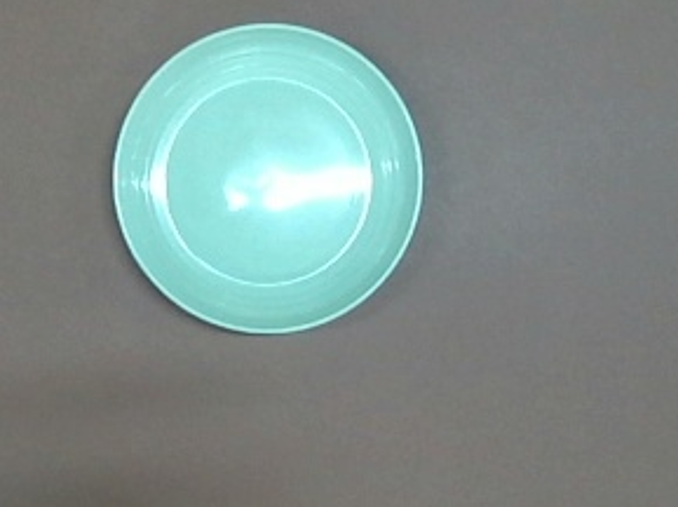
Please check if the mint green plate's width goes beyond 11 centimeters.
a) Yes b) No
a)
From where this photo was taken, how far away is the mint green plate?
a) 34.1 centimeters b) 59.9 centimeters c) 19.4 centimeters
b)
